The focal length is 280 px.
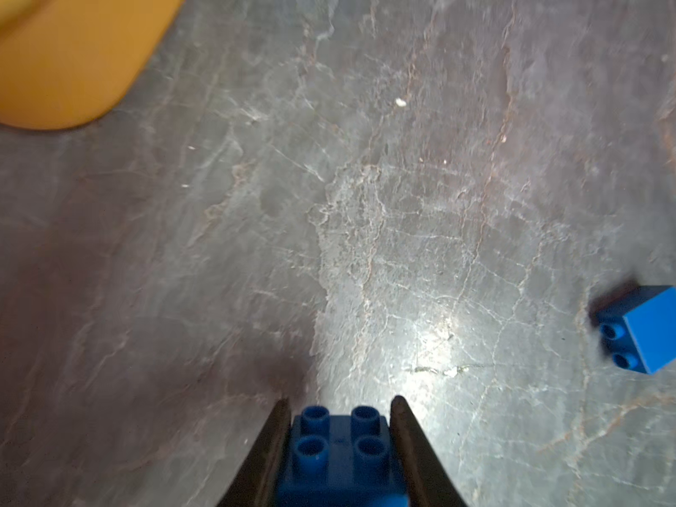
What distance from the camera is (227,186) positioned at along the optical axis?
142 mm

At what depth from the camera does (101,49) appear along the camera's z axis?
108 mm

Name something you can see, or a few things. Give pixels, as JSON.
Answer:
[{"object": "blue lego", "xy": [340, 448]}]

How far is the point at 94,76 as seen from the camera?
0.370 feet

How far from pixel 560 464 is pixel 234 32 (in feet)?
0.902

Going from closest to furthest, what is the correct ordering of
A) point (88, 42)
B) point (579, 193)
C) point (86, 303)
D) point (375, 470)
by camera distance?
point (375, 470) < point (88, 42) < point (86, 303) < point (579, 193)

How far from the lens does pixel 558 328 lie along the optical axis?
160 millimetres

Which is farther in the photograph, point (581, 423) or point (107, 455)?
point (581, 423)

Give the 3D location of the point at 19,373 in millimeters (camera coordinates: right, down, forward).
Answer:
(-135, 47, 121)

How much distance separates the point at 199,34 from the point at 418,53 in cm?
12.1

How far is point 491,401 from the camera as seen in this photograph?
0.150 metres

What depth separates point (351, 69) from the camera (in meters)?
0.158

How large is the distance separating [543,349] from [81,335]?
22.9 centimetres

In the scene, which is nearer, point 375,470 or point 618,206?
point 375,470

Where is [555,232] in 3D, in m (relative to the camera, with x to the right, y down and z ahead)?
(0.127, -0.012, 0.166)

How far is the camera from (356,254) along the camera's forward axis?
14.8 cm

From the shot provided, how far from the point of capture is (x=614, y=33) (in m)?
0.189

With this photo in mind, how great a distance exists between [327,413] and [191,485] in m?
0.085
